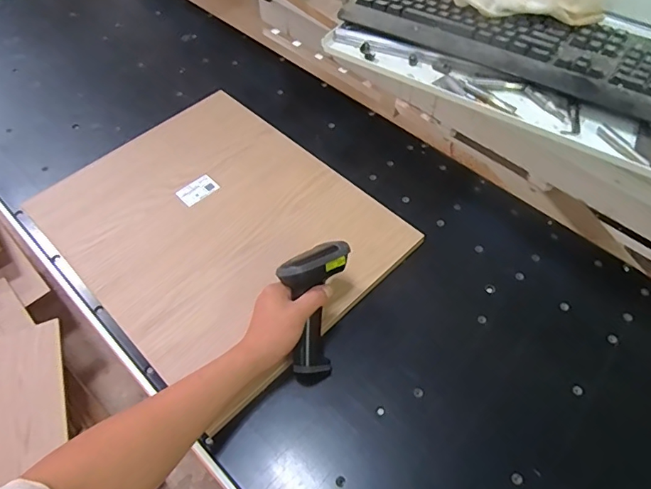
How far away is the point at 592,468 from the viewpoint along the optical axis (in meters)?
0.558

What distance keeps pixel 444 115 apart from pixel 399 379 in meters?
0.799

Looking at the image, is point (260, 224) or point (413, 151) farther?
point (413, 151)

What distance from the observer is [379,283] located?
697 mm

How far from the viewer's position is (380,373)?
2.052 feet

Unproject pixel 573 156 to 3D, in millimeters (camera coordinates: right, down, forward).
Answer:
(531, -189, 1028)

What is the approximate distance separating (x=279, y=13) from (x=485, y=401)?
1275 mm

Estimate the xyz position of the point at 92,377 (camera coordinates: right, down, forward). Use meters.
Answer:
(-0.812, 0.465, 1.677)

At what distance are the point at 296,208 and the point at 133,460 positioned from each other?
17.05 inches

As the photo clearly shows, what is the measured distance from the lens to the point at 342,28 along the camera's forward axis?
2.290 ft

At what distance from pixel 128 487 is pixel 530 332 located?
51.6cm

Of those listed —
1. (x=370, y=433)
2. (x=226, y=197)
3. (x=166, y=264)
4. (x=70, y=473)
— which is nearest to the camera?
(x=70, y=473)

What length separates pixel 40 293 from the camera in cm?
158.5

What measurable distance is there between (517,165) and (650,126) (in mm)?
581

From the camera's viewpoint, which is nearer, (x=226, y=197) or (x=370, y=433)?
(x=370, y=433)

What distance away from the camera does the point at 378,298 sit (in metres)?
0.687

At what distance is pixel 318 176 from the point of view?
804 millimetres

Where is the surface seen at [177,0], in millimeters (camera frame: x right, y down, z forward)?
(-361, -595, 1172)

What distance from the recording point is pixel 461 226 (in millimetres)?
763

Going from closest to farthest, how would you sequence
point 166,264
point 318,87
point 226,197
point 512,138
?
point 166,264 → point 226,197 → point 318,87 → point 512,138

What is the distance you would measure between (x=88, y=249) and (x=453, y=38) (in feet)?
1.992

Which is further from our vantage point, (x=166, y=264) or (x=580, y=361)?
(x=166, y=264)

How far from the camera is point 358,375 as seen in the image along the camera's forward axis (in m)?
0.626
